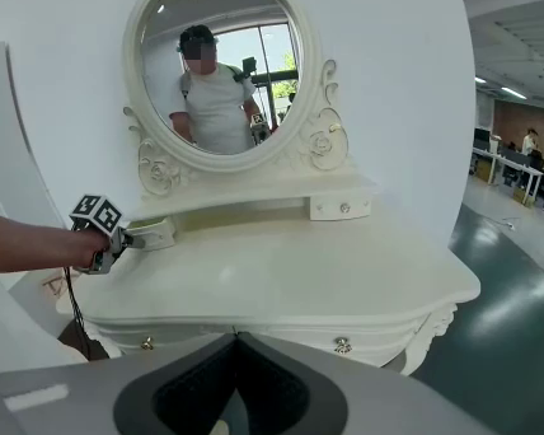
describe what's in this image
A person's hand with a gripper device reaches toward a small drawer on a cream vanity table with a mirror, in an open indoor space.
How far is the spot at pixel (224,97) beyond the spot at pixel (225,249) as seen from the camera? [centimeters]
7.1
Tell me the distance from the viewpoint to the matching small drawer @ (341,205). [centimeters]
51.6
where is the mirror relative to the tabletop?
The mirror is above the tabletop, at the back of the vanity.
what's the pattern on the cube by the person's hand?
black and white square markers
